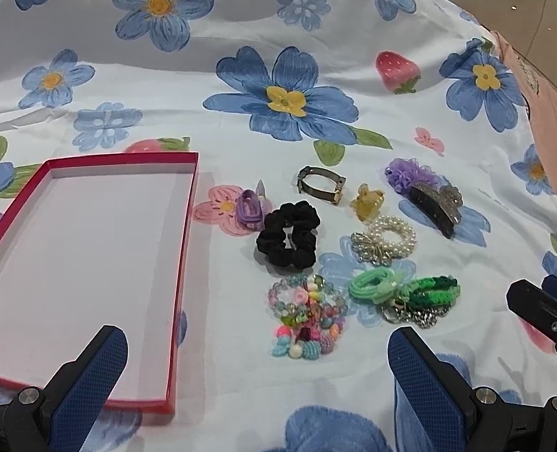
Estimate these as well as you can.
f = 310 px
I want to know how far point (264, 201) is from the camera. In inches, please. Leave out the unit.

13.5

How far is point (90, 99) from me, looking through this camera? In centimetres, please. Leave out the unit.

41.4

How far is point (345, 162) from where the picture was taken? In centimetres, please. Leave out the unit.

43.7

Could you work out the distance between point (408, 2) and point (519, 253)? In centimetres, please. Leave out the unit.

58.3

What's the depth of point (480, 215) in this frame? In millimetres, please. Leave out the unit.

431

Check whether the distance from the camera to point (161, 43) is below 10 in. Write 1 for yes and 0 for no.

0

